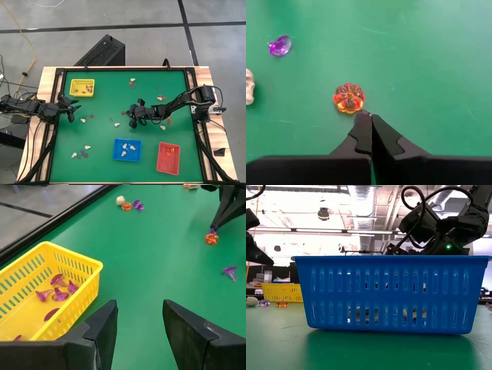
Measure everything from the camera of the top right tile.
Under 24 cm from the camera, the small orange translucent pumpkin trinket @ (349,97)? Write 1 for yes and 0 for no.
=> 1
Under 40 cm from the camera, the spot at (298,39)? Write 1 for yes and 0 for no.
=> 1
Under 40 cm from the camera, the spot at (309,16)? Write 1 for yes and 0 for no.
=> 1
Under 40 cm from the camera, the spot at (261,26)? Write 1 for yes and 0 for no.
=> 1
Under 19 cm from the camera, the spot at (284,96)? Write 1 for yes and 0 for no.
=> 1
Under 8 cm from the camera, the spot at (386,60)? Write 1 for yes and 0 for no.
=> 0
